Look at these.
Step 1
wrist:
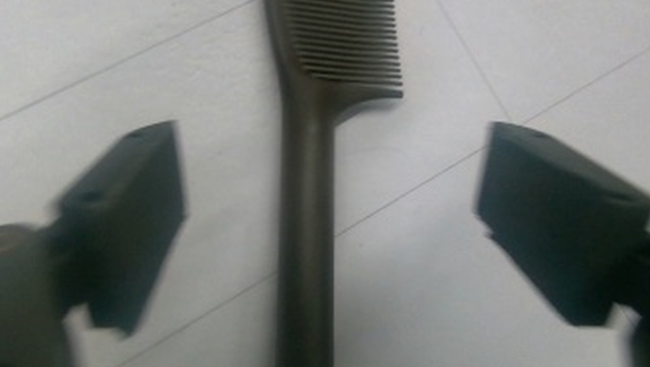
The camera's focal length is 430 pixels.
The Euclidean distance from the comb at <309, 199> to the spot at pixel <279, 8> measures 0.071 m.
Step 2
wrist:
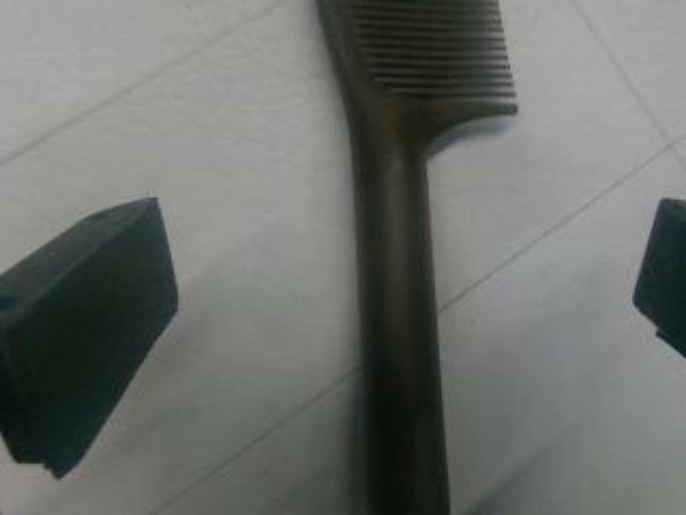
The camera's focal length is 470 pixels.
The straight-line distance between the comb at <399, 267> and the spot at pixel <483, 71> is 0.067 m.
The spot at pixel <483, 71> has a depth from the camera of 0.124 m.
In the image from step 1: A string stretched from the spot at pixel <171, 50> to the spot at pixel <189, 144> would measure 0.036 m.
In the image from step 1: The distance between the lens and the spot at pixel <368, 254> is 0.157 m.
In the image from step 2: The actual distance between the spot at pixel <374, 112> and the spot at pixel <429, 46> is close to 0.020 m.
